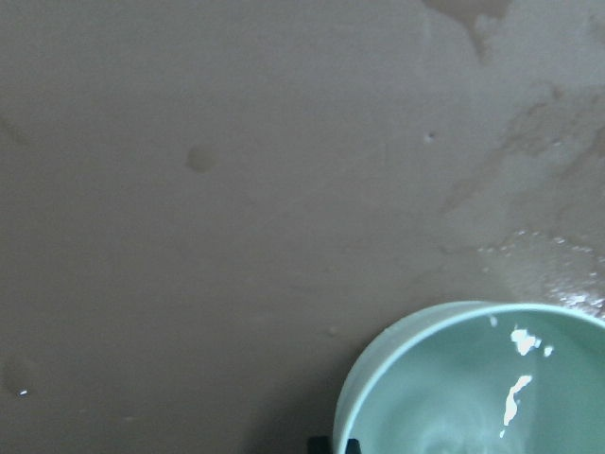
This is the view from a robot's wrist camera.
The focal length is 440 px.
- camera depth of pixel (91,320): 161 mm
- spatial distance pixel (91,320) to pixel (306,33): 127 mm
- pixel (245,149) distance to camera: 154 mm
